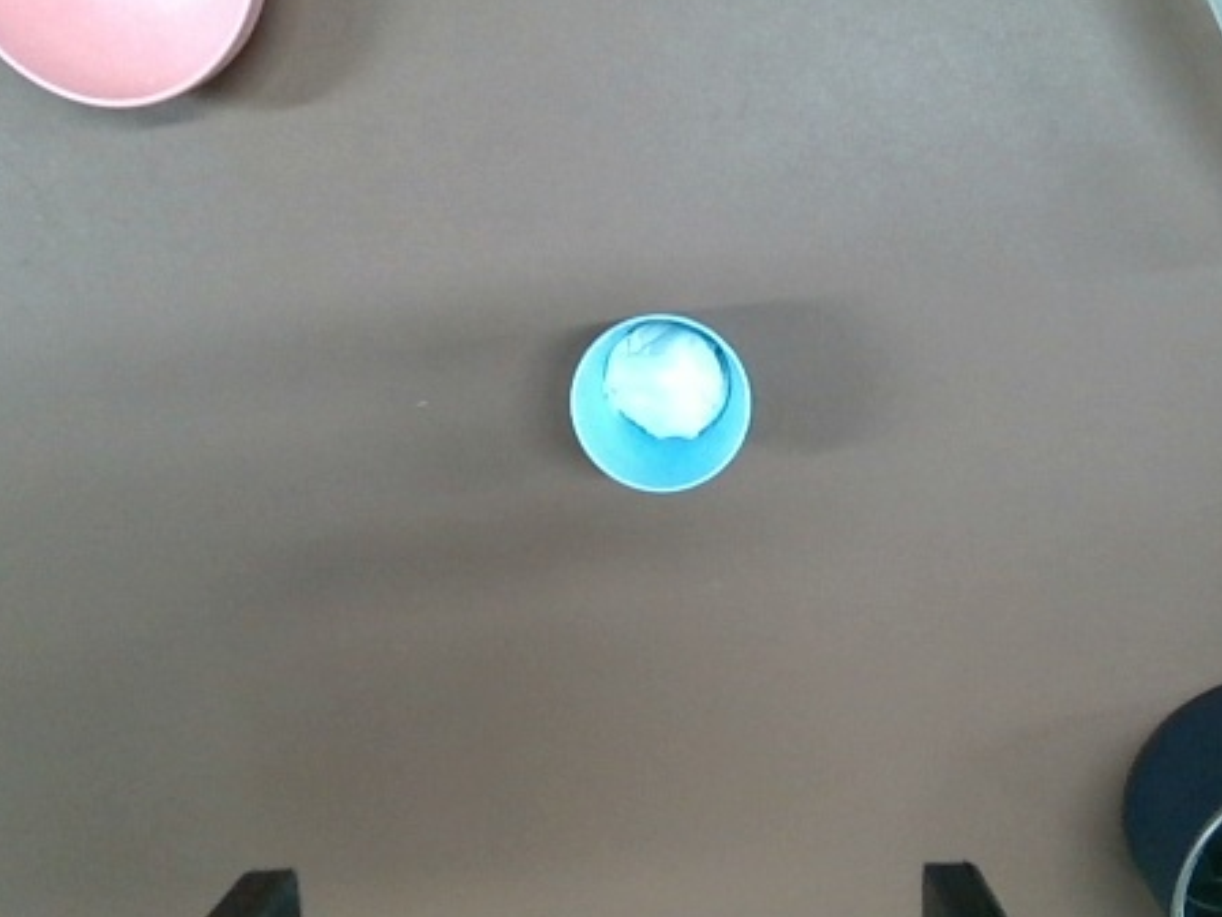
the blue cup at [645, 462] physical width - 86 millimetres.
